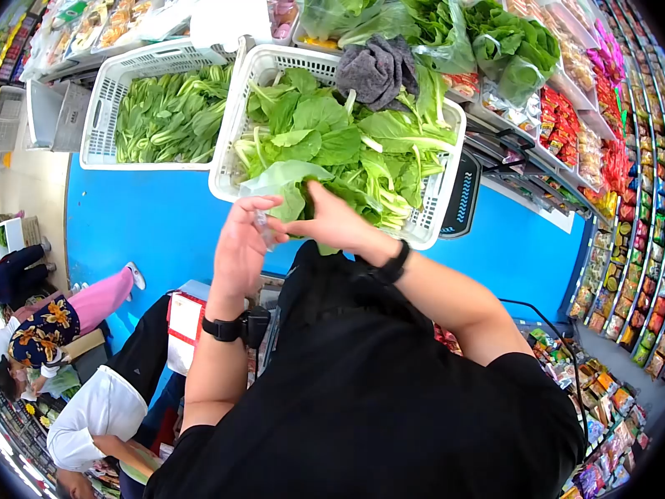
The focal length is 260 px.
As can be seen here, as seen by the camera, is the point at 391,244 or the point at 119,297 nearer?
the point at 391,244

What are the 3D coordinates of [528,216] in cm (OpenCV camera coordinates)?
(175.8, -27.1, 176.5)

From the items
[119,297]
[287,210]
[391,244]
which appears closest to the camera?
[391,244]

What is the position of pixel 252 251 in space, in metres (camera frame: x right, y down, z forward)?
(-0.117, 0.004, 0.362)

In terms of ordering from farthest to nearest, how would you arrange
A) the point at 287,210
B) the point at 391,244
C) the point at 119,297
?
the point at 119,297, the point at 287,210, the point at 391,244

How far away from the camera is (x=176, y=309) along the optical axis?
45.33 inches

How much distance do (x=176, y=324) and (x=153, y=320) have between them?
0.19 m

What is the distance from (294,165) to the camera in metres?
0.53

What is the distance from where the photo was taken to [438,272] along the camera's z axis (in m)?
0.34

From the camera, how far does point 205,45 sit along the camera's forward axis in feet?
1.65

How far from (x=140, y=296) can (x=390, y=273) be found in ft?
6.74

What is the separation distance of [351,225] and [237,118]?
452mm

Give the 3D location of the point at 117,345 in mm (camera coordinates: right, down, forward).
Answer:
(-1958, 916, 1597)

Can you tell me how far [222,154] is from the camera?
1.827ft

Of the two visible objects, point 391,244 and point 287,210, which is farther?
point 287,210

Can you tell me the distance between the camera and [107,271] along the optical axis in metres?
1.45

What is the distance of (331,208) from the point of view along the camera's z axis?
39.5 centimetres

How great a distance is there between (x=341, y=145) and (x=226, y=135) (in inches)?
11.65

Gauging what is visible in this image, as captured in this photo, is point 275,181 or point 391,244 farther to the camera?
point 275,181

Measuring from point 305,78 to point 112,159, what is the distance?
2.648 feet

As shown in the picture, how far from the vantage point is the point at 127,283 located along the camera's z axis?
4.427 feet

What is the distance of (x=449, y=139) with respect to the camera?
0.58 meters

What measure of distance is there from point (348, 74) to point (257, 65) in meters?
0.26
